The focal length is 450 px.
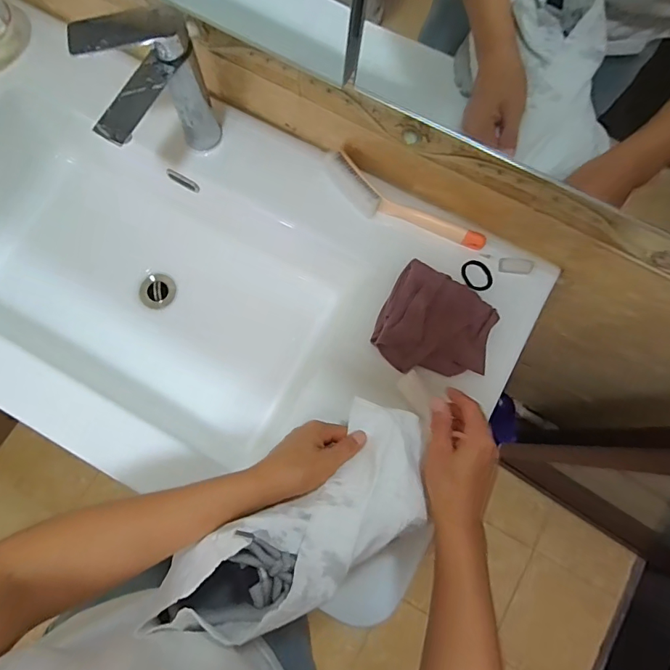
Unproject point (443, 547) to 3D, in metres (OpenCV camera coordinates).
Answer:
(0.095, 0.191, 0.403)

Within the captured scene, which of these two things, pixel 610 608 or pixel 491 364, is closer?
pixel 491 364

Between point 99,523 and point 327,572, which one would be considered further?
point 327,572

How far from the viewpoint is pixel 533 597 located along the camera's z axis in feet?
4.241

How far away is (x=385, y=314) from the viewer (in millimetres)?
571

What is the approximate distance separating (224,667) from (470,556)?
0.220 meters

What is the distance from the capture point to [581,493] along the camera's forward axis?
1.349 m

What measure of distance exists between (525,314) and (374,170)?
272 millimetres

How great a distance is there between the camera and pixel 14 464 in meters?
1.245

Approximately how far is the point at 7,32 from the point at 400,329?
2.234ft

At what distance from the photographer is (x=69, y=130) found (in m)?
0.709

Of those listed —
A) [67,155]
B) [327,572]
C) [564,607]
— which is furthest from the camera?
[564,607]

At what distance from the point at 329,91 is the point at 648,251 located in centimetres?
38.6

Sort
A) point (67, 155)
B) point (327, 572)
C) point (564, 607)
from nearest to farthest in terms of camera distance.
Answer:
point (327, 572) < point (67, 155) < point (564, 607)

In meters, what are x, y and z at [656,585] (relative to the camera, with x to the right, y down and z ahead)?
(0.893, 0.705, 1.312)

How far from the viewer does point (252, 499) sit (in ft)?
1.276

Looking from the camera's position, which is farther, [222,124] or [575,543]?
[575,543]

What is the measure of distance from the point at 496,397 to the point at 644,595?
119.1cm

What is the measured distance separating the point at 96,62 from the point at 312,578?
0.797 meters

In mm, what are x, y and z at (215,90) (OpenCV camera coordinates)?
(-167, -334, 607)

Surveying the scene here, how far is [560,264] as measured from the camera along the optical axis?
603 millimetres

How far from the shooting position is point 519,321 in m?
0.582

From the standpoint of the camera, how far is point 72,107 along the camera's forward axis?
2.288ft
